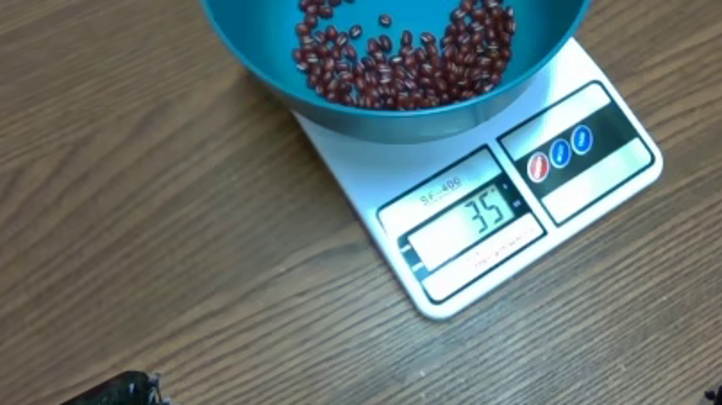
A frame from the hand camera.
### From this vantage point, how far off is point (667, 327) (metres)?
0.274 m

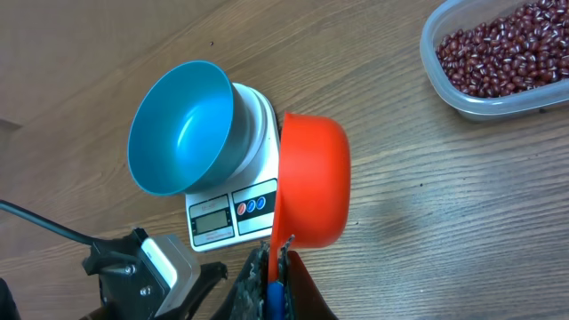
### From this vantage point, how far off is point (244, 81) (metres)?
0.448 m

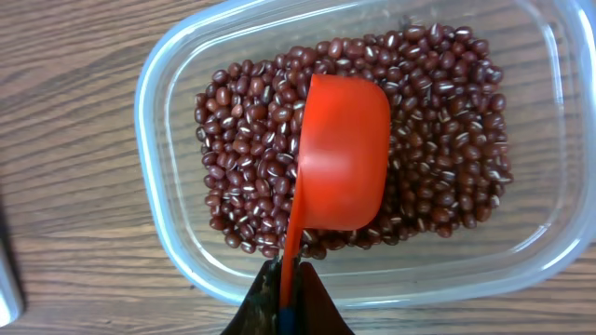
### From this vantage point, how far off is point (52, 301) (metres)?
0.228 m

